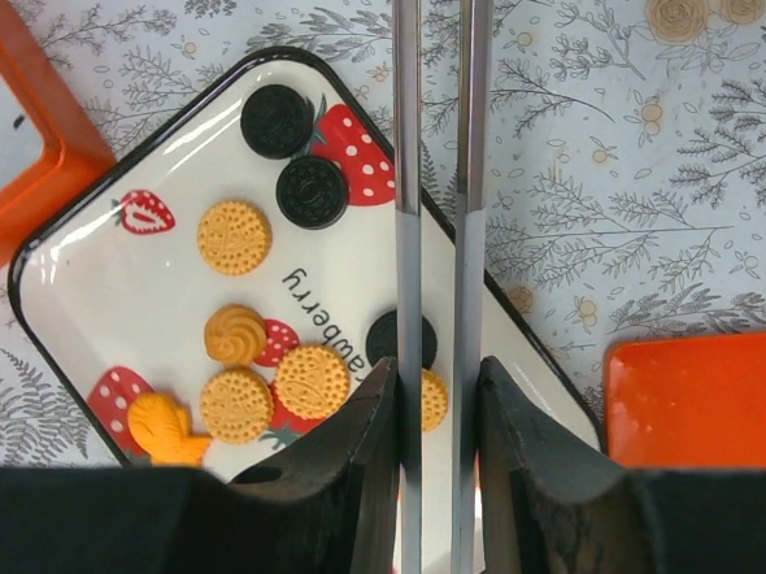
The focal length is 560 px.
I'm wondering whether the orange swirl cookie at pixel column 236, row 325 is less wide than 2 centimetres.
no

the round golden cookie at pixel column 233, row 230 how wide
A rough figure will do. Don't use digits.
five centimetres

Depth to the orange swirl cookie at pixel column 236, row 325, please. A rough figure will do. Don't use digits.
thirty-six centimetres

